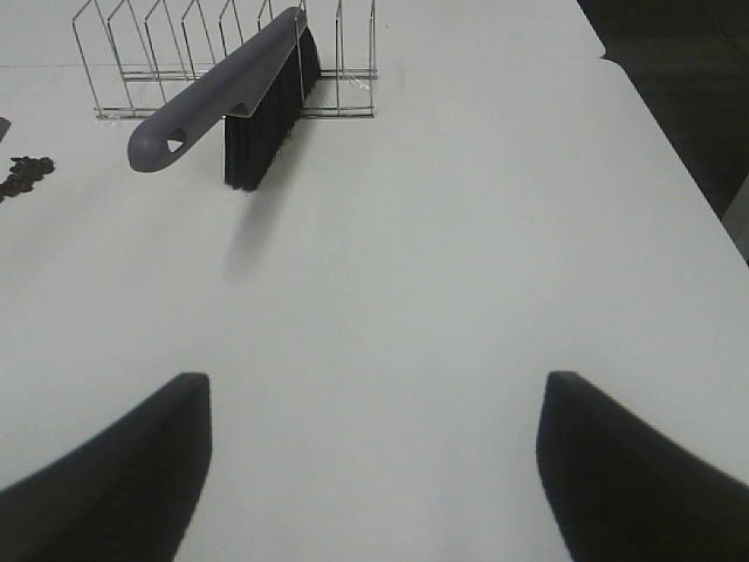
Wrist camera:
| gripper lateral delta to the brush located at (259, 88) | left by 91 mm |
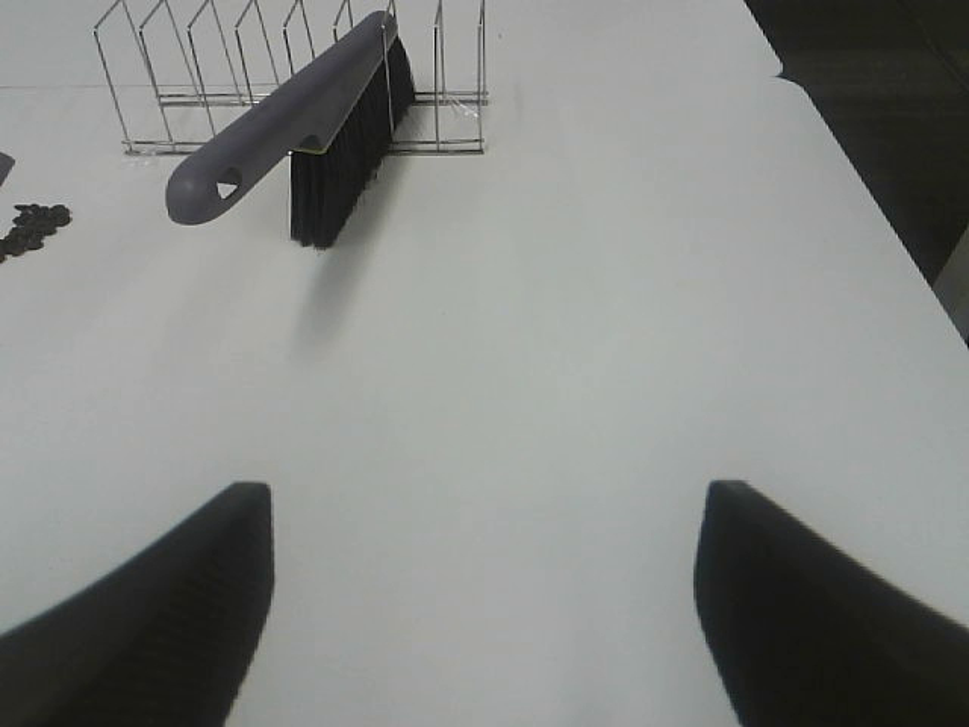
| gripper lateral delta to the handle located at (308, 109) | left by 101 mm |
